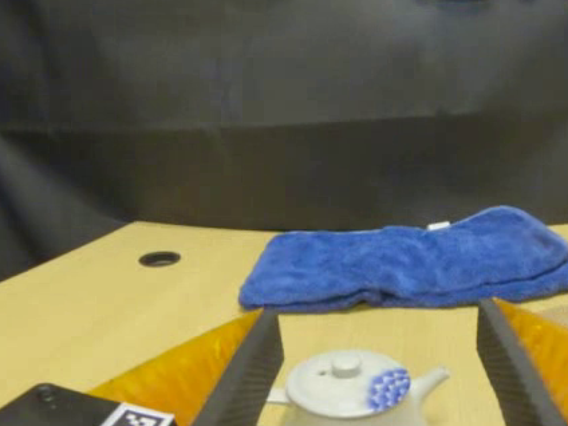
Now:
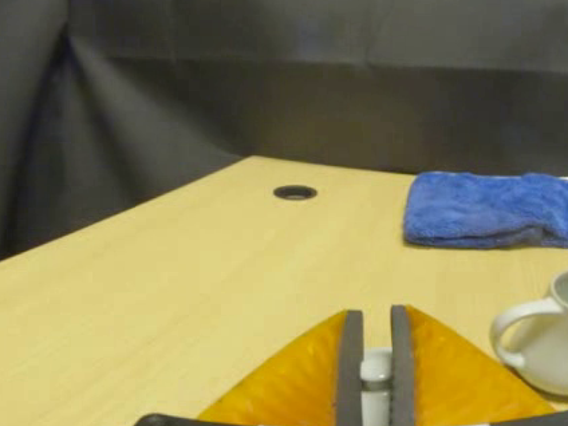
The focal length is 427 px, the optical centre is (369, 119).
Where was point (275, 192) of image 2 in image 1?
[141, 259]
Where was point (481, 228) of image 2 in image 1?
[311, 294]
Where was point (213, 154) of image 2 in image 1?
[101, 221]
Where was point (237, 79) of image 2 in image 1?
[107, 148]
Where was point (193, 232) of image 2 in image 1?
[57, 304]
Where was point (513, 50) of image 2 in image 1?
[364, 96]
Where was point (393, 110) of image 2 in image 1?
[251, 169]
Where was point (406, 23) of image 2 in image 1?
[253, 80]
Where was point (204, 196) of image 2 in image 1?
[77, 266]
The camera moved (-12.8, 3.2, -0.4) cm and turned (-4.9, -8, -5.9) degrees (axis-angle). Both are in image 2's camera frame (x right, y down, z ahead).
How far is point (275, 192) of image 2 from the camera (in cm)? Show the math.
Same point in image 1: (141, 259)
Lens distortion: too large to triangulate
Depth ≈ 55.7 cm
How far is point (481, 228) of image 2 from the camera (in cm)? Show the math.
Same point in image 1: (311, 294)
Lens distortion: too large to triangulate
Depth ≈ 40.3 cm
